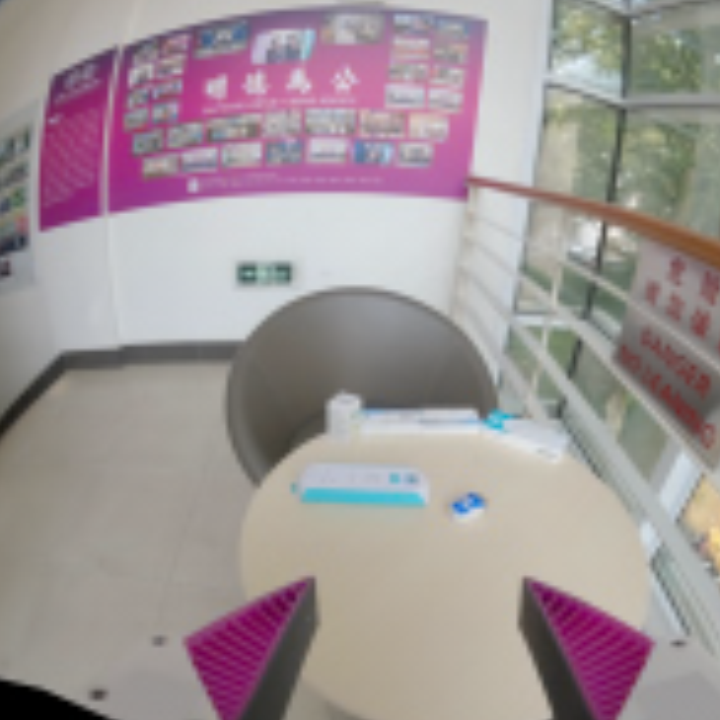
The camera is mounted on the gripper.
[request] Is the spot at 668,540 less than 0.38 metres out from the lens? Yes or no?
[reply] No.
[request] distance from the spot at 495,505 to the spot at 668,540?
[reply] 0.37 metres.
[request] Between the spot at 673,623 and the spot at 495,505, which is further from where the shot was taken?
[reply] The spot at 673,623.
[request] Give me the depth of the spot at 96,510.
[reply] 1.52 metres.
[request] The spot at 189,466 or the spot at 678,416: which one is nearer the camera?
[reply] The spot at 678,416.
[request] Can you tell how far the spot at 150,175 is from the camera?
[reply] 2.21 metres.
